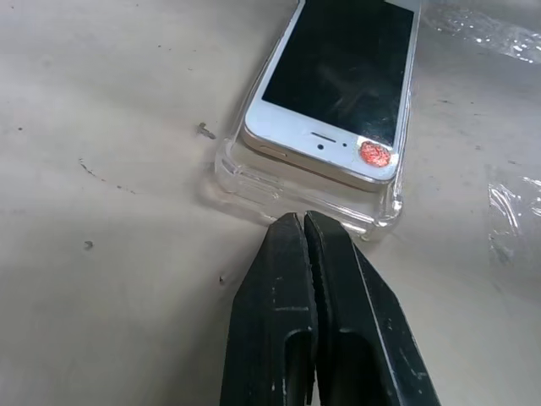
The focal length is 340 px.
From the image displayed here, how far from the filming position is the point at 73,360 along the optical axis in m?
0.070

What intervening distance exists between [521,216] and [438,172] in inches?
1.28

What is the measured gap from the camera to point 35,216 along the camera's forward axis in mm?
85

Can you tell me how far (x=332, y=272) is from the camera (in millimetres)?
67

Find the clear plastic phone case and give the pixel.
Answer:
[254,182]

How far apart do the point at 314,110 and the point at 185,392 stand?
93 millimetres

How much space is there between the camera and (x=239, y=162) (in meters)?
0.108

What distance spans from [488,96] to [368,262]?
13.2cm

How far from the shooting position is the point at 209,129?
113 mm

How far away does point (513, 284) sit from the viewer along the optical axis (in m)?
0.102

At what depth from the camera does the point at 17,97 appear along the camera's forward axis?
10.3cm

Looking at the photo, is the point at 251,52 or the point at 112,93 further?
the point at 251,52

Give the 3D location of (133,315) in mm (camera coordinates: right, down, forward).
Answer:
(-32, 26, 77)

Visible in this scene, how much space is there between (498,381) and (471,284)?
26mm

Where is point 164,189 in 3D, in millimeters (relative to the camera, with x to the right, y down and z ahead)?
(-31, -4, 97)

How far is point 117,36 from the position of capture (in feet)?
0.417

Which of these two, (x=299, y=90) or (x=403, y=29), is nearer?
(x=299, y=90)

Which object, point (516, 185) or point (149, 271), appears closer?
point (149, 271)
